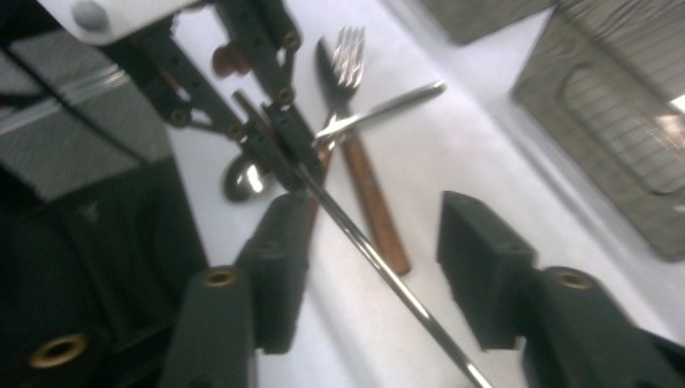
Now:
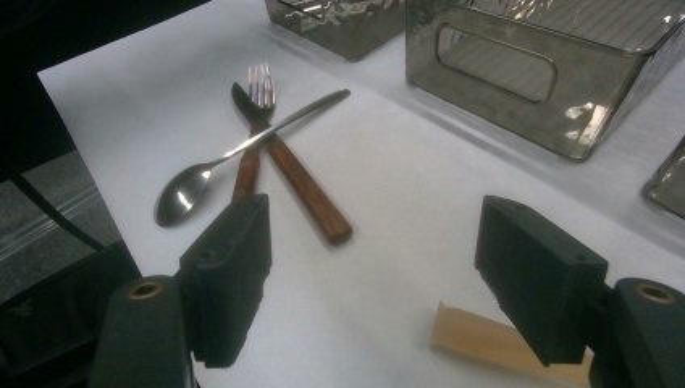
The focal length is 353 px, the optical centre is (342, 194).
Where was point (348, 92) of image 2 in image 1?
[442, 90]
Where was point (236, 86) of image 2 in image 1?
[321, 44]
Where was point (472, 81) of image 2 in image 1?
[589, 136]
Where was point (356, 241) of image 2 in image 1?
[411, 281]
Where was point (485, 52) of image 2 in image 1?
[621, 118]
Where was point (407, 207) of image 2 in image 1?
hidden
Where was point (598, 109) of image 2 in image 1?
out of view
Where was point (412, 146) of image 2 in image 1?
[495, 183]
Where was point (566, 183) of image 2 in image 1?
[644, 281]
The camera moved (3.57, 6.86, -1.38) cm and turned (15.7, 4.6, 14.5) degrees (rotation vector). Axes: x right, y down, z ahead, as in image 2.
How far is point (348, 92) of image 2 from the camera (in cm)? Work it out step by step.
In image 1: (442, 90)
Lens distortion: small
Without the rotation = (442, 90) rotated by (-15.7, -4.6, -14.5) degrees = (393, 173)
Shift in y = 173 − 92 = 81 px
Pixels from centre = 173 − 194 = -21 px
Depth = (focal length × move down − pixels from centre × move ahead) / shift = (353 × 6.86 − (-21) × (-1.38)) / 81 = (2421.58 − 28.98) / 81 = 2392.6 / 81 = 29.5 cm
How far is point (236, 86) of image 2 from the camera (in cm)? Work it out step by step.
In image 1: (321, 44)
Lens distortion: small
Without the rotation = (321, 44) rotated by (-15.7, -4.6, -14.5) degrees = (272, 159)
Shift in y = 159 − 86 = 73 px
Pixels from centre = 159 − 194 = -35 px
Depth = (focal length × move down − pixels from centre × move ahead) / shift = (353 × 6.86 − (-35) × (-1.38)) / 73 = (2421.58 − 48.3) / 73 = 2373.28 / 73 = 32.5 cm
